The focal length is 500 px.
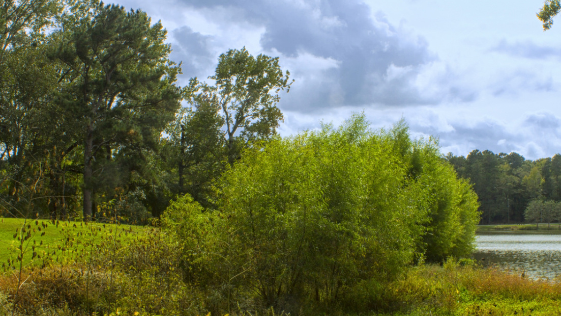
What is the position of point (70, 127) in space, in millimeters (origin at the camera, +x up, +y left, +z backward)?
(1892, 13083, -32318)

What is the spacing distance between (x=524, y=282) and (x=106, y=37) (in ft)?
89.6

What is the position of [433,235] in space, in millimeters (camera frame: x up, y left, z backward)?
(-4022, -7995, -25365)

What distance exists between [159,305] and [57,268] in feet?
7.45

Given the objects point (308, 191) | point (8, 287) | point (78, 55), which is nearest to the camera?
point (8, 287)

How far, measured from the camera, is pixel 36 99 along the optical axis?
34.7 m

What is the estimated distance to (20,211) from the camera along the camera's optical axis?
6.54 metres

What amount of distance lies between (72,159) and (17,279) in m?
26.5

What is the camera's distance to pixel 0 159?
34.0m

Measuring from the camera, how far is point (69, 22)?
37.4 meters

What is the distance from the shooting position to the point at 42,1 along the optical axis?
3611 centimetres

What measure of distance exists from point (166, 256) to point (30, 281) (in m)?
3.08

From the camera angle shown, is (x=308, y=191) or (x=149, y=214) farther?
(x=149, y=214)

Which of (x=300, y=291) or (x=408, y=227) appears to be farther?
(x=408, y=227)

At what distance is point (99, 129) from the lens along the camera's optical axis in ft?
105

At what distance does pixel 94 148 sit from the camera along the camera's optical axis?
1301 inches

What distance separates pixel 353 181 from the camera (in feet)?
44.2

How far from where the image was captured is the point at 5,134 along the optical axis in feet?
114

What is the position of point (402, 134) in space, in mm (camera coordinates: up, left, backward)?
(1406, -7523, -30293)

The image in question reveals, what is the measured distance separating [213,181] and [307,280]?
800 cm

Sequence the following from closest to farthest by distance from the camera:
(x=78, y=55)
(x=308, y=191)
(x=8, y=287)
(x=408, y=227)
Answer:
(x=8, y=287) < (x=308, y=191) < (x=408, y=227) < (x=78, y=55)

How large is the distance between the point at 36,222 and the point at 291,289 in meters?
7.96

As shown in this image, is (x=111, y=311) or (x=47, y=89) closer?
(x=111, y=311)
